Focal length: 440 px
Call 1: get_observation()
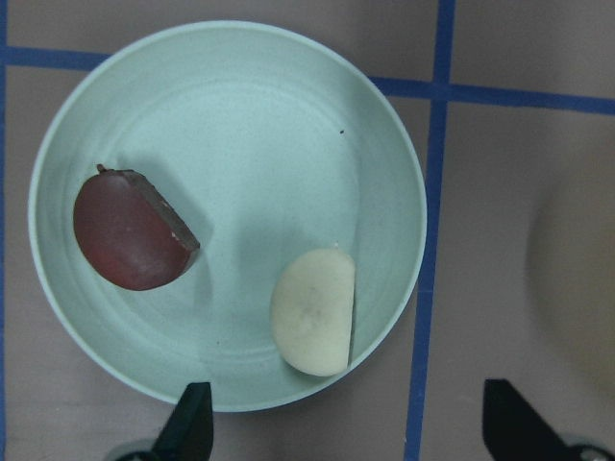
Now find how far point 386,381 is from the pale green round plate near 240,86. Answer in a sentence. The vector from the pale green round plate near 240,86 to point 386,381 has a length of 191 mm.
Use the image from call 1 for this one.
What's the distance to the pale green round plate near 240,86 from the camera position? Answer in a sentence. From the lens, the pale green round plate near 240,86 is about 240 mm away.
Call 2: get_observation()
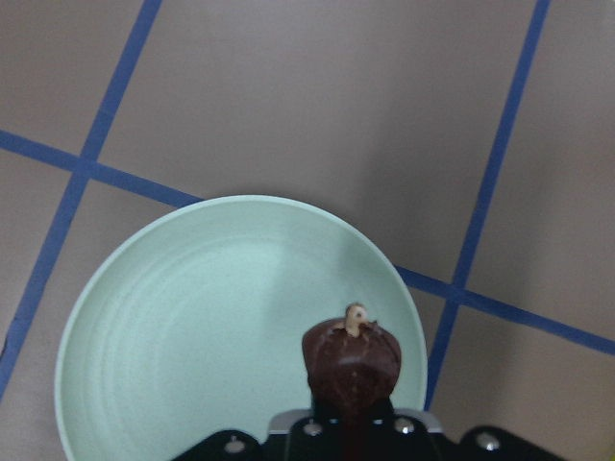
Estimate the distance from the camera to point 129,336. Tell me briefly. The distance between the lens and point 129,336 is 257 mm.
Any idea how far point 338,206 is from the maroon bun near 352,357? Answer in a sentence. The direct distance between point 338,206 and the maroon bun near 352,357 works out to 160 mm.
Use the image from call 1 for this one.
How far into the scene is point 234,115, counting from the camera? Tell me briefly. The z-distance from the camera to point 234,115 is 243 mm.
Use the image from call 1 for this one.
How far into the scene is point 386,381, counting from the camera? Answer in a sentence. As far as I can tell, point 386,381 is 268 mm from the camera.
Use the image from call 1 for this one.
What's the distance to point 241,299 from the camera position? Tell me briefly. The scene depth at point 241,299 is 253 mm.
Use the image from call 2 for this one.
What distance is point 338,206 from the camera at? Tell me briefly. The distance from the camera to point 338,206 is 288 mm.
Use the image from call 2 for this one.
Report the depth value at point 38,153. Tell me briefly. The range from the camera to point 38,153 is 259 mm.
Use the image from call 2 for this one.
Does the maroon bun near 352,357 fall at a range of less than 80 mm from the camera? no
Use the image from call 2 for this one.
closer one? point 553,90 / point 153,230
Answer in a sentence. Of the two, point 553,90 and point 153,230, the one nearest the camera is point 153,230.
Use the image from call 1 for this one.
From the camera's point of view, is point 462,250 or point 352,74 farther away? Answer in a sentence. Between point 462,250 and point 352,74, the one that lies farther from the camera is point 462,250.
